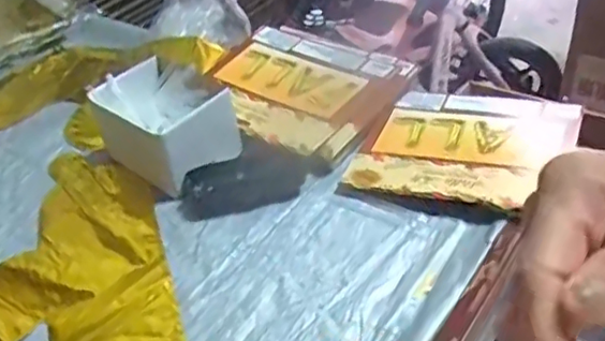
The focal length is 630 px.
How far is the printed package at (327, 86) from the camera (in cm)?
69.0
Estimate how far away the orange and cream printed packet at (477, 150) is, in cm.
59.5
